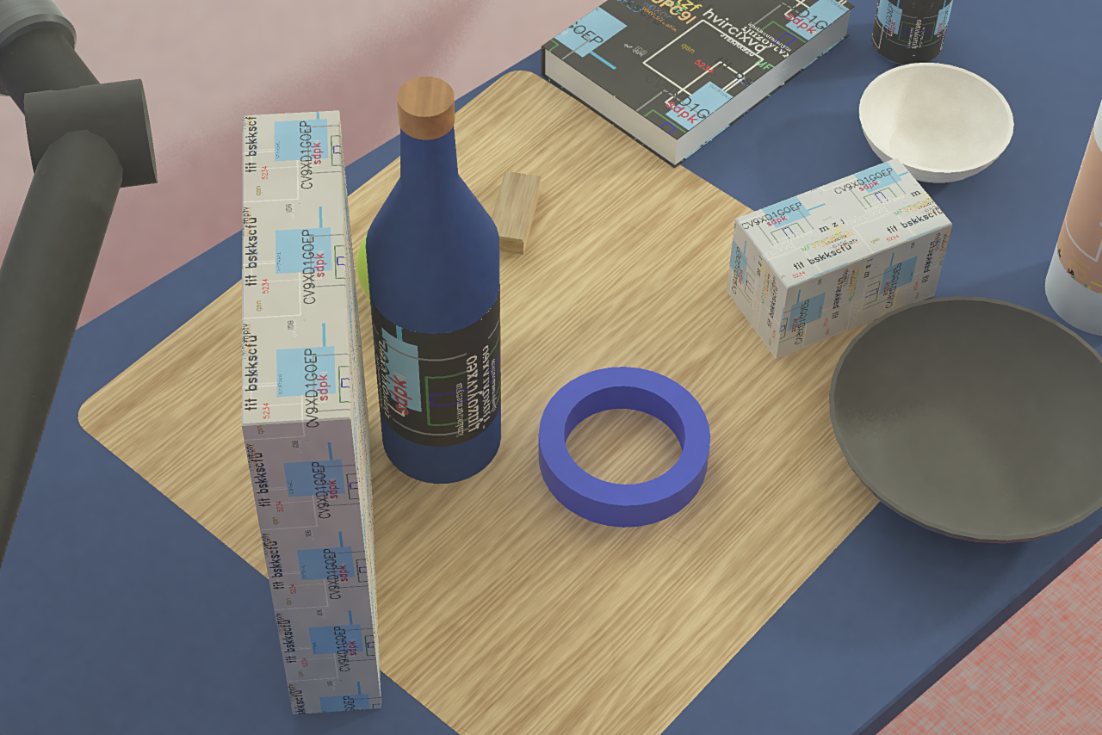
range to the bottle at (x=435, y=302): 1.2 m
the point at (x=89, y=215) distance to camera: 1.1 m
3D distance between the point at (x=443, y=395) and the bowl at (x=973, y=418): 0.4 m
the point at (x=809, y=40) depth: 1.5 m
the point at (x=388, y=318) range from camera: 1.2 m
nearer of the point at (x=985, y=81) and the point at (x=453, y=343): the point at (x=453, y=343)
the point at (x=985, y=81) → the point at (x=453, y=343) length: 0.5 m
